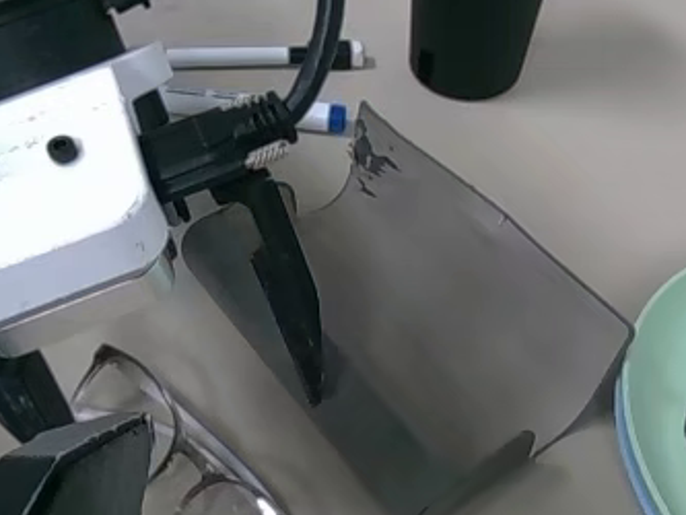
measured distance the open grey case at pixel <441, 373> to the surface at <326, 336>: 4.5 cm.
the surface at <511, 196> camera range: 37.8 cm.
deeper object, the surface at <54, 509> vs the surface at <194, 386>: The surface at <194, 386>.
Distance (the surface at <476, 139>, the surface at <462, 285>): 10.3 cm.
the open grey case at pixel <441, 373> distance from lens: 30.3 cm.
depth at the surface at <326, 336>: 30.4 cm.
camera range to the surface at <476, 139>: 40.4 cm.
